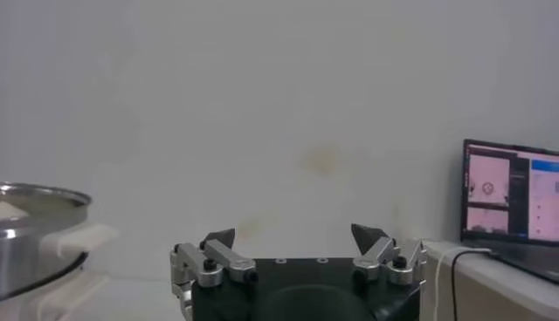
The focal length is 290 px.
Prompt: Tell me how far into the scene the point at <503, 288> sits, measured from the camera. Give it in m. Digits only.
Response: 0.441

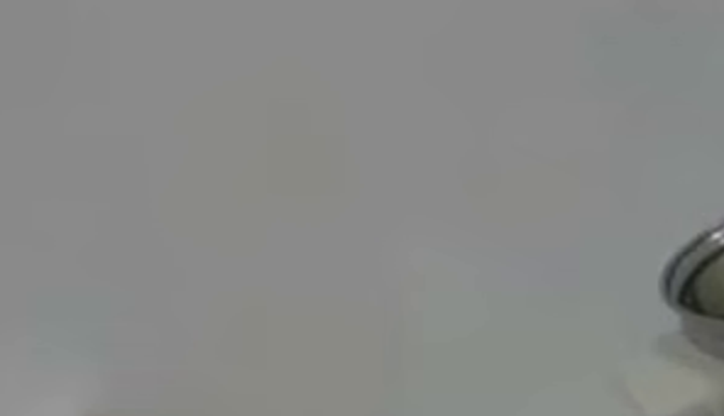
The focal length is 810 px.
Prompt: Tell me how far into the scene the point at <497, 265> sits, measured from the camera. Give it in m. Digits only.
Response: 0.708

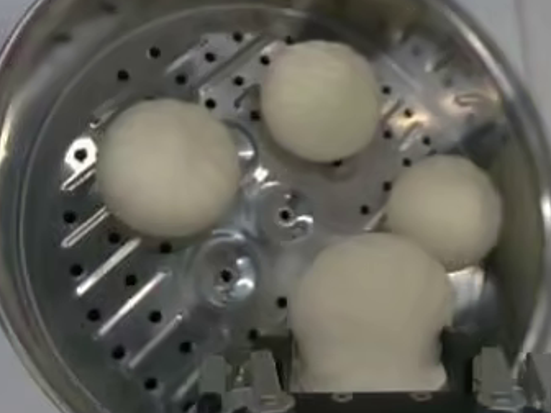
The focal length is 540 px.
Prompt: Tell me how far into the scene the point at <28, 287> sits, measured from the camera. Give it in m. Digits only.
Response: 0.264

